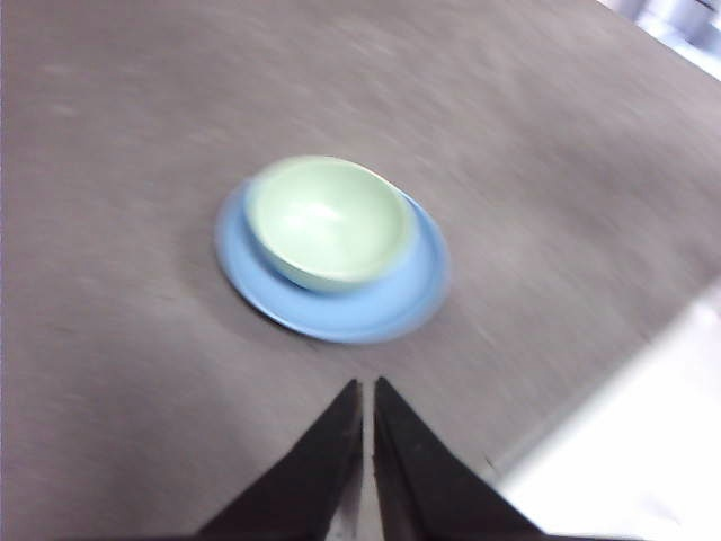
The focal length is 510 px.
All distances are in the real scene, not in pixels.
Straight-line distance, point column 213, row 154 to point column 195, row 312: 0.20 m.
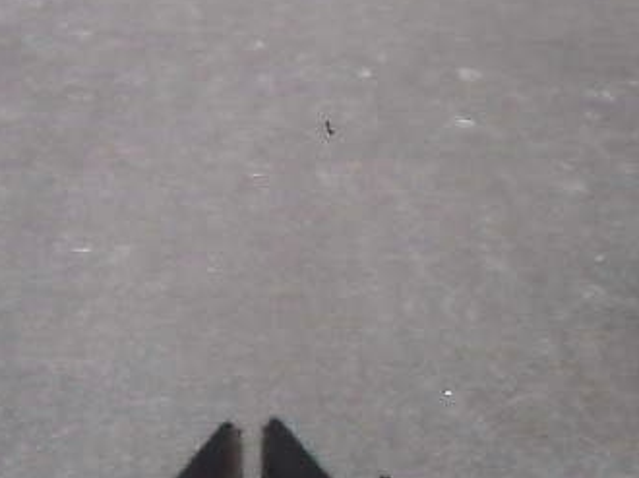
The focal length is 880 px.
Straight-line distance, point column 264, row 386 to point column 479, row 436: 0.07 m.
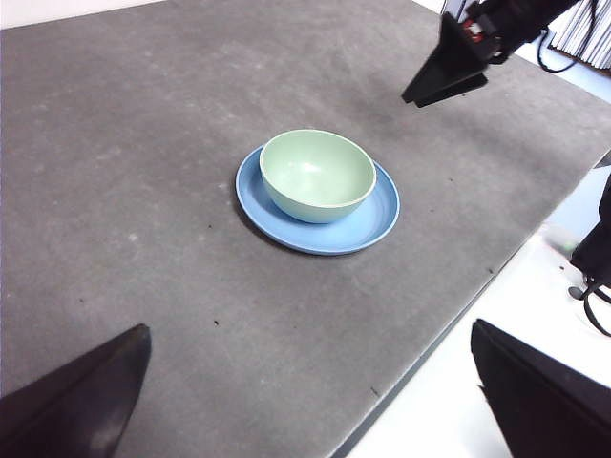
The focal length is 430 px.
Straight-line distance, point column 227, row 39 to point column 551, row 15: 0.54 m.
